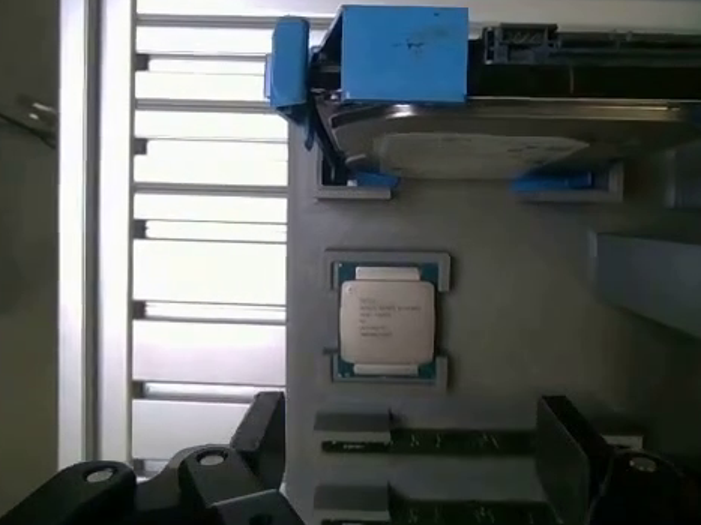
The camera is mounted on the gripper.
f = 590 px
(1) Estimate the camera's range to the point at <643, 116>.
Solution: Looks like 5 inches.
(2) Where in the image can you see the cpu?
Solution: <385, 329>
(3) Say the depth of the fixture seen at <512, 263>.
Solution: 11 inches or so.
